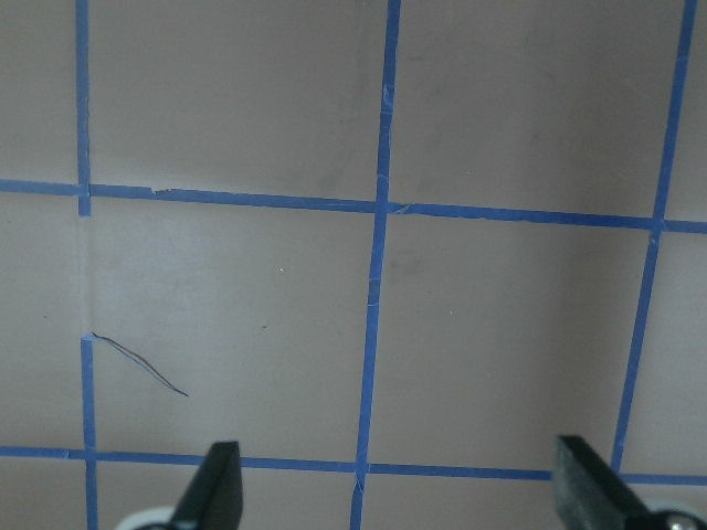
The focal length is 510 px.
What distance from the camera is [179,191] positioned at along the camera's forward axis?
42.6 cm

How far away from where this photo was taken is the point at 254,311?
17.55 inches

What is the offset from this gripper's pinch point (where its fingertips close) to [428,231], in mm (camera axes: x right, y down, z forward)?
(50, -86, 277)

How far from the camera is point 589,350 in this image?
1.511ft

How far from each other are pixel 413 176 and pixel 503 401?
0.22m

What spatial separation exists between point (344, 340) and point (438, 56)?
0.25 m

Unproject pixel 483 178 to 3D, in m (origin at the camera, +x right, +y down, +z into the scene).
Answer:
(0.107, -0.073, 0.431)

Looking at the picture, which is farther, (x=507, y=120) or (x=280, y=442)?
(x=280, y=442)

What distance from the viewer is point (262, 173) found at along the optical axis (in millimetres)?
425

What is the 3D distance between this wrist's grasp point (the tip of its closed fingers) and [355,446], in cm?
32.9

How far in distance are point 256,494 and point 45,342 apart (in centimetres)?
23.1

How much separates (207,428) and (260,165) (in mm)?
241

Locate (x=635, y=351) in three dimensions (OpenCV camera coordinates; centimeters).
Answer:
(25.2, 7.8, 46.2)

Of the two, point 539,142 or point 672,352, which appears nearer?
point 539,142

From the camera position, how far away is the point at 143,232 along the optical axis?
0.43 m

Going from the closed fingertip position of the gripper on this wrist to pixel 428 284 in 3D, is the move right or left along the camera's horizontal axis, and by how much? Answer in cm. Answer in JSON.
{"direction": "right", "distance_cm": 5.1}

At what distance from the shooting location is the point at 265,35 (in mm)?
406

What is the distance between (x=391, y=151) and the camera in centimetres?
42.5

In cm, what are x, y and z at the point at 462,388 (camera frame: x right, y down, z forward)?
(9.6, 11.1, 46.4)

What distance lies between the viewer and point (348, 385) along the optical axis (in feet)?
1.51

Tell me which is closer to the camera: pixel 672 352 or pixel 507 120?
pixel 507 120

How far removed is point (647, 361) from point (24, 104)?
0.57m

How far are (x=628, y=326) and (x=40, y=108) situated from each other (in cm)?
53.0

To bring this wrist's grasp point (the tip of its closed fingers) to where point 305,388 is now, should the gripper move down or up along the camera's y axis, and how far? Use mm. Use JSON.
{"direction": "down", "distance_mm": 52}

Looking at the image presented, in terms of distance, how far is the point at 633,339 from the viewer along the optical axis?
460 mm
